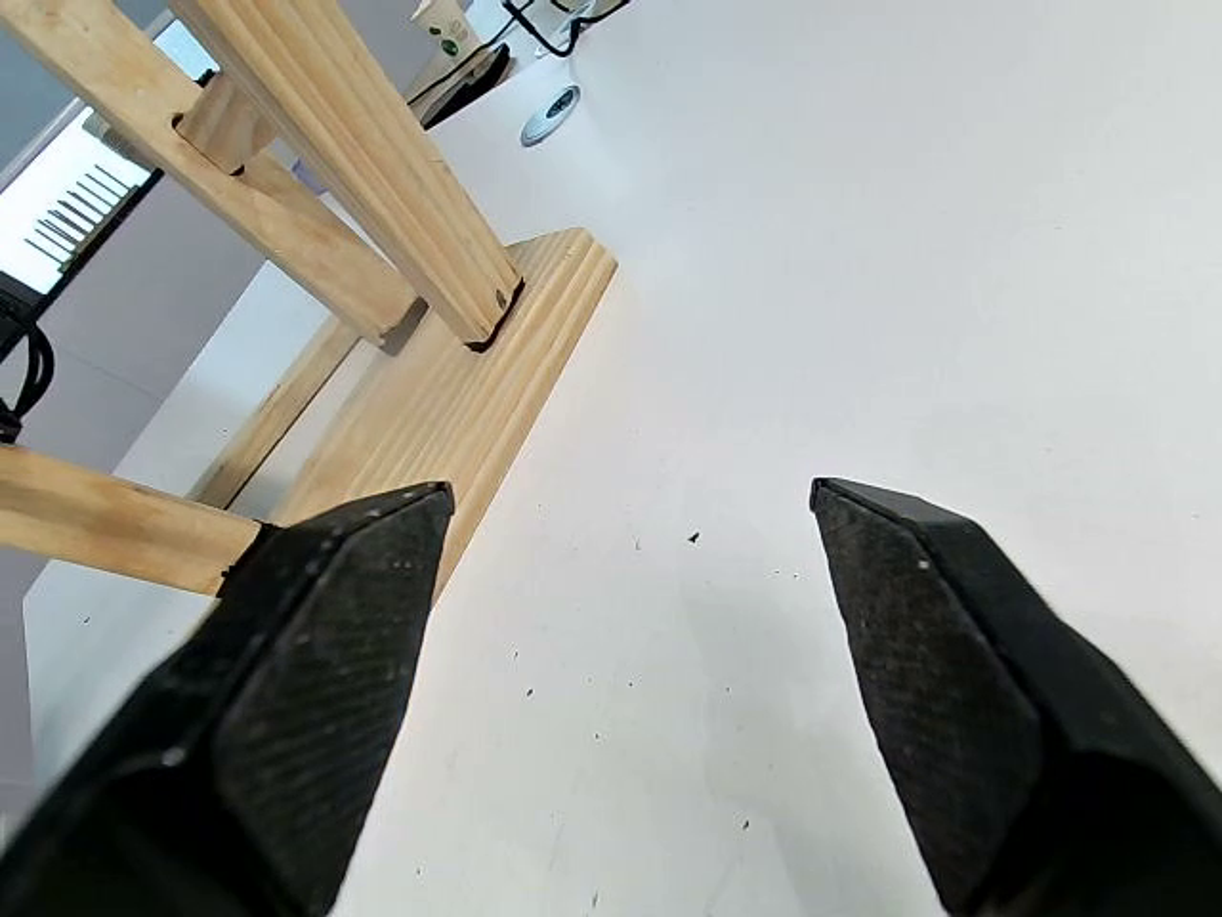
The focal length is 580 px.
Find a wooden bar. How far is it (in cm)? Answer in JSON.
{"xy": [65, 511], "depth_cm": 23.3}
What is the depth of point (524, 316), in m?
0.256
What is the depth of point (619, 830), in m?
0.137
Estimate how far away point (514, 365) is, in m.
0.249
